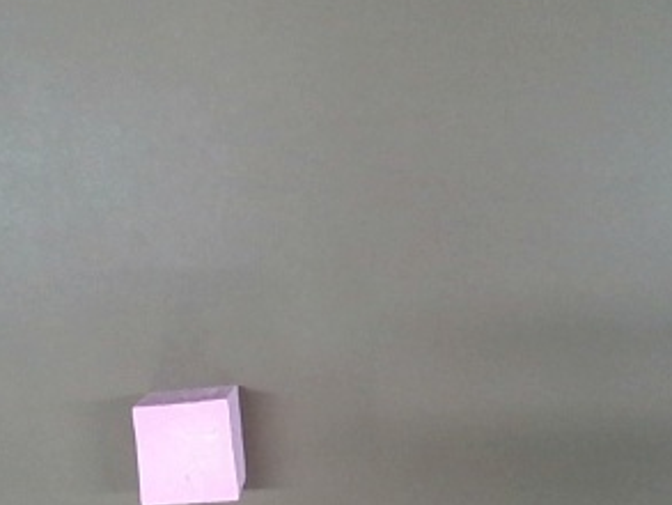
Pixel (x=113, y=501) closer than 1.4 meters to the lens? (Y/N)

Y

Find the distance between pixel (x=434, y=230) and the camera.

About 0.588 meters

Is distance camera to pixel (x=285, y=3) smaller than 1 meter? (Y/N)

Y

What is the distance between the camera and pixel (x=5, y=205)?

About 0.579 meters

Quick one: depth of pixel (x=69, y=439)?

About 0.582 meters

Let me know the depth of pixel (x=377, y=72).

About 0.586 meters

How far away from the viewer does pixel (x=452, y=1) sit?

About 0.587 meters

